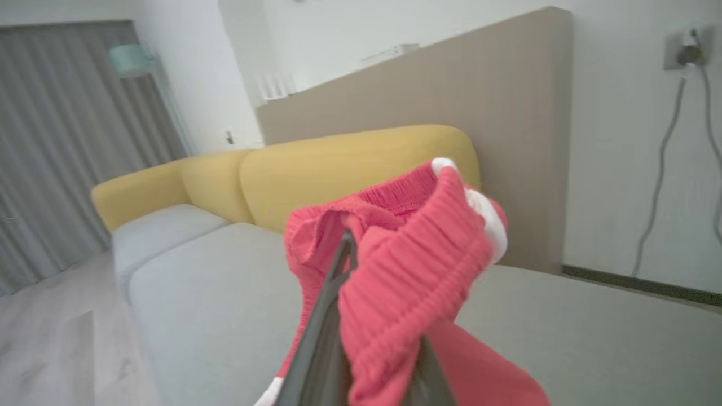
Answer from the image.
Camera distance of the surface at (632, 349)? Roughly 37.8 cm.
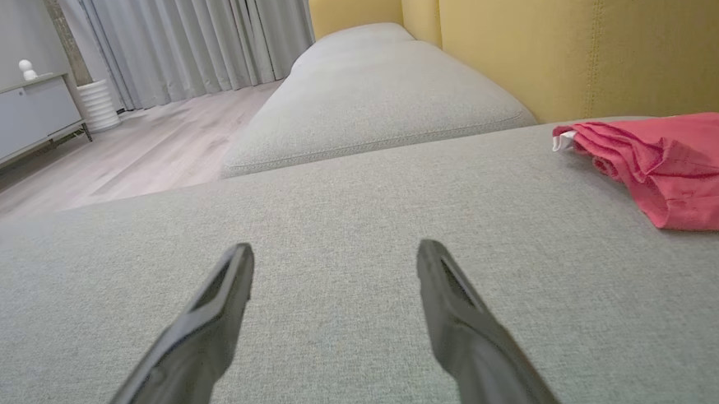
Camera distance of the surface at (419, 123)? Roughly 67.8 cm.
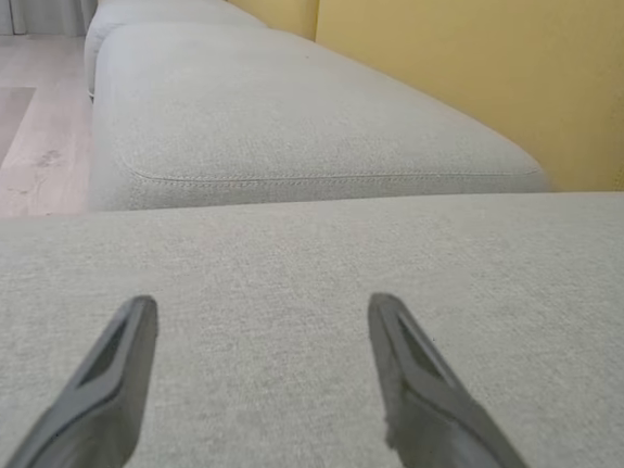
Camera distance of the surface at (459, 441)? Roughly 7.4 cm.
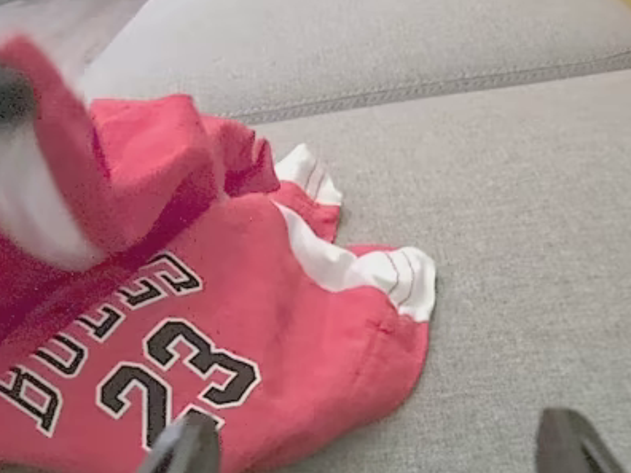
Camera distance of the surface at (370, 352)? Roughly 22.7 cm.
